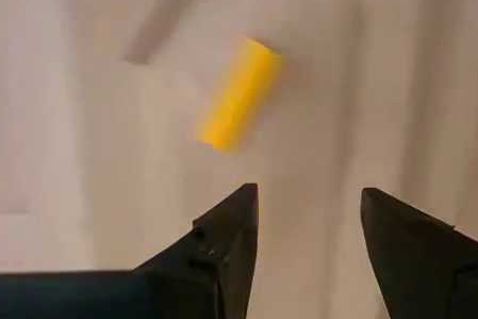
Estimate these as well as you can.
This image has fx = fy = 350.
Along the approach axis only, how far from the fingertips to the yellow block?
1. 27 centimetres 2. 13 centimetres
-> 2
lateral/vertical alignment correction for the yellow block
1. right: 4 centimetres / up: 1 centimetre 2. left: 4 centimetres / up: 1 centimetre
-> 2
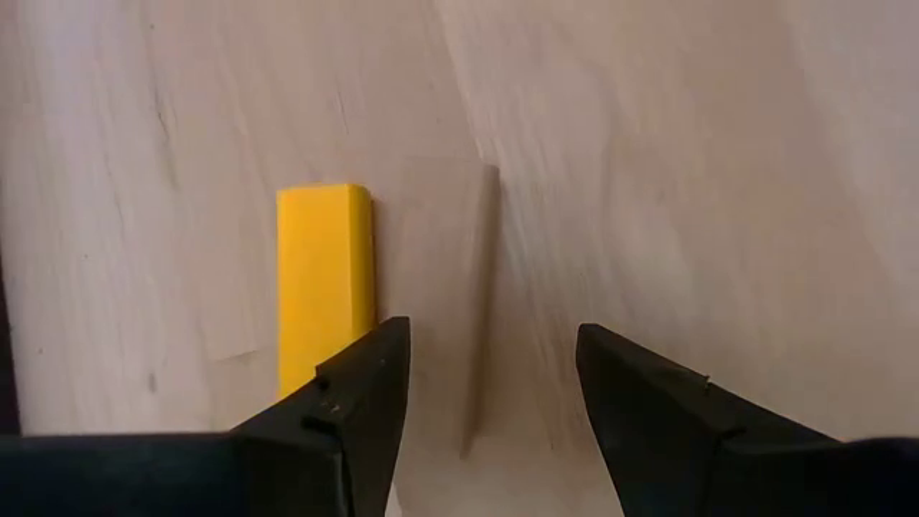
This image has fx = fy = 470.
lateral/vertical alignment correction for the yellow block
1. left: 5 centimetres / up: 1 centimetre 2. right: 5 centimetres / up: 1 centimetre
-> 1
